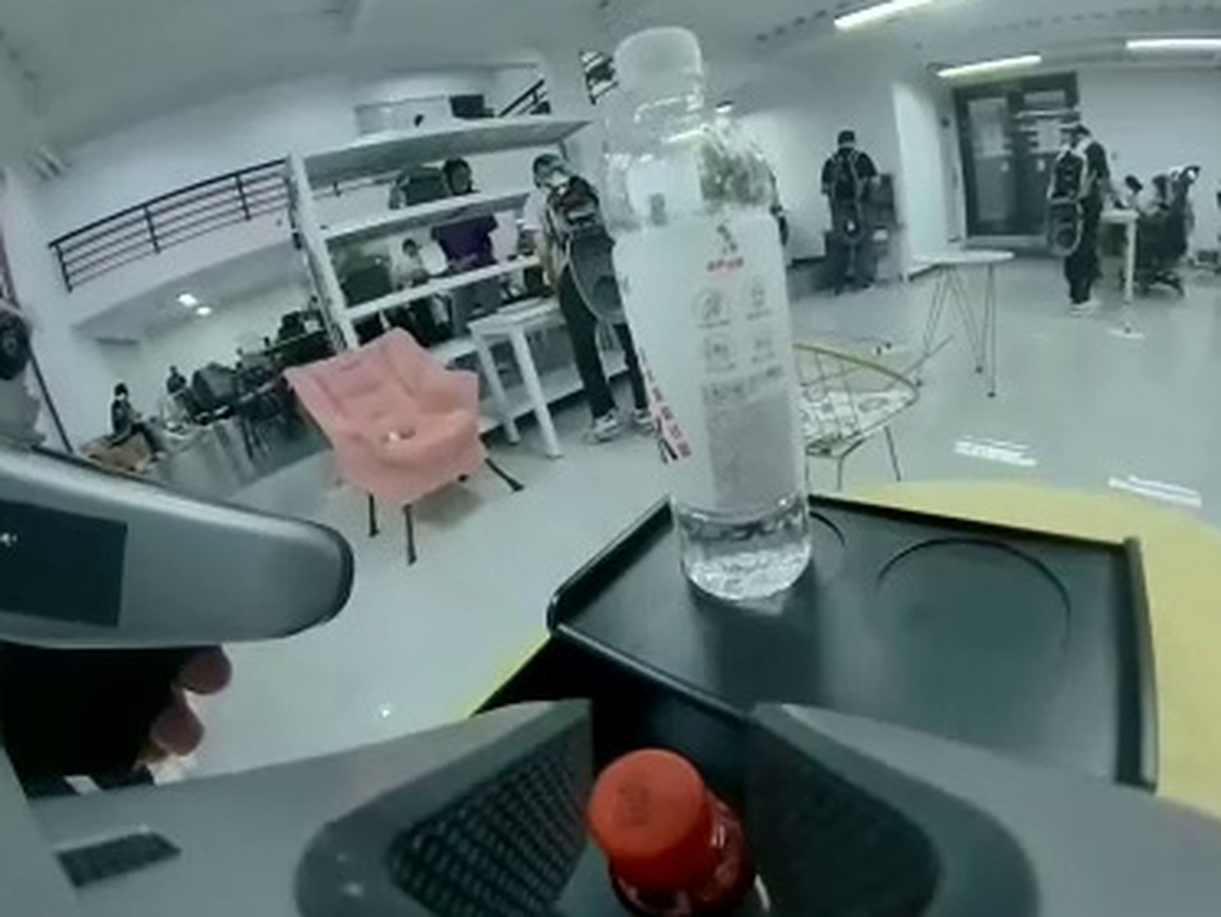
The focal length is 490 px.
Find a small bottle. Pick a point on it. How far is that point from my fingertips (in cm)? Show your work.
Where the fingertips would meet: at (632, 698), depth ≈ 10.7 cm
Small bottle: at (692, 217), depth ≈ 15.5 cm
Forward = object depth − fingertip depth = 15.5 − 10.7 = 4.8 cm
Right of the fingertips ≈ 1.7 cm
Down from the fingertips ≈ -13.6 cm
Distance = √(forward² + right² + down²) = √(4.8² + 1.7² + (-13.6)²) = 14.5 cm
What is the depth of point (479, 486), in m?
2.590
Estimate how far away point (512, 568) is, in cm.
186.1
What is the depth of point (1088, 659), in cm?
14.3
